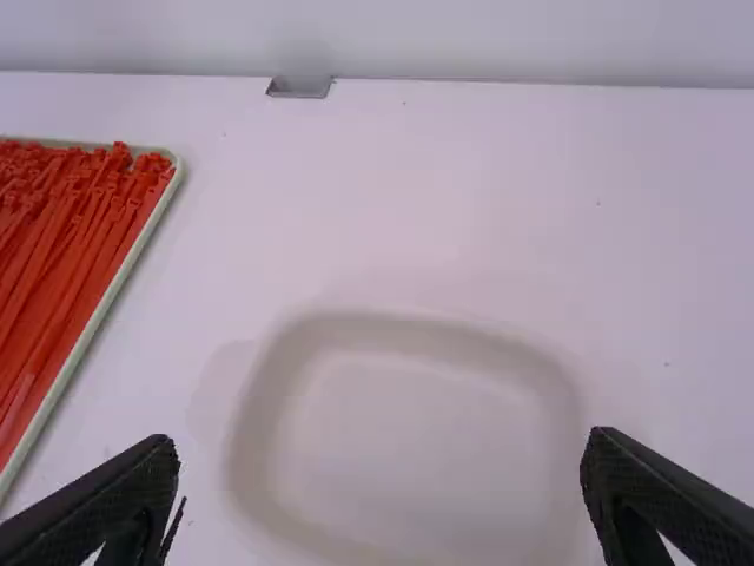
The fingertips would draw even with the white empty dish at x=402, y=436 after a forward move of 13.6 centimeters.
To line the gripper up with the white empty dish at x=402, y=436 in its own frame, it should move 1.3 centimeters right and 12.4 centimeters down.
